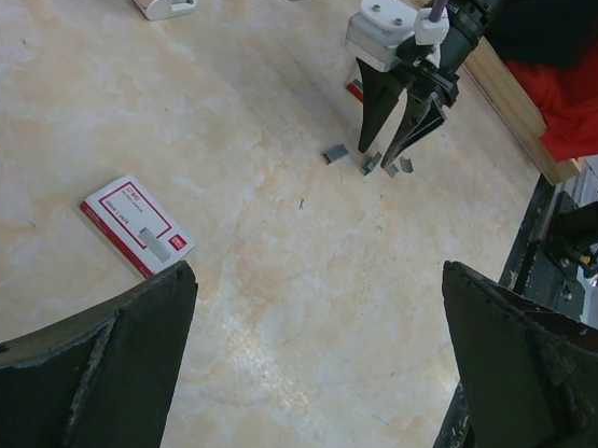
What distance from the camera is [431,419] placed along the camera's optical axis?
37.5cm

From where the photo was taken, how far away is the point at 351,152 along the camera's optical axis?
0.457 m

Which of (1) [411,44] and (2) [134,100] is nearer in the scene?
(1) [411,44]

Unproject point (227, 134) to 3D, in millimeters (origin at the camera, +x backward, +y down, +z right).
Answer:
(-372, -79, -62)

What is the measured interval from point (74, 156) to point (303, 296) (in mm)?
198

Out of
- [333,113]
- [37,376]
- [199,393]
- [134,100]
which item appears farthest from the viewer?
[333,113]

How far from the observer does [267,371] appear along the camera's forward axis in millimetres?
308

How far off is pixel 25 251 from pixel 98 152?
85 millimetres

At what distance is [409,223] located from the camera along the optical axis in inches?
18.34

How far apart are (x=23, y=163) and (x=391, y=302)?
1.041 ft

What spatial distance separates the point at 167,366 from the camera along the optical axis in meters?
0.125

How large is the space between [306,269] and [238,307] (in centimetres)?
7.3

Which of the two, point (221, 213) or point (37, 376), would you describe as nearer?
point (37, 376)

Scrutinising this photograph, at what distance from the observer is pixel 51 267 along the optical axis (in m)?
0.258

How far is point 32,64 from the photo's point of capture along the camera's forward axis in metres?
0.300

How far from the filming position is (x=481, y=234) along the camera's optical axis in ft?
1.776

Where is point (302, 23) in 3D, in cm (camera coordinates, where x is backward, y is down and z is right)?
(-50.0, -24.1, 0.4)

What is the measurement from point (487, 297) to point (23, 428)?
3.97 inches

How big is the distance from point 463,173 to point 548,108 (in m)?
0.261

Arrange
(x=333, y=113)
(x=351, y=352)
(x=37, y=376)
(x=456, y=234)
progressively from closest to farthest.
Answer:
(x=37, y=376), (x=351, y=352), (x=333, y=113), (x=456, y=234)

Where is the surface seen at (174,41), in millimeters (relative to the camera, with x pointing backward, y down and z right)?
(-379, -164, -112)

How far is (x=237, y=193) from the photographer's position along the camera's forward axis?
354 millimetres

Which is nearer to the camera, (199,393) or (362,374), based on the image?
(199,393)
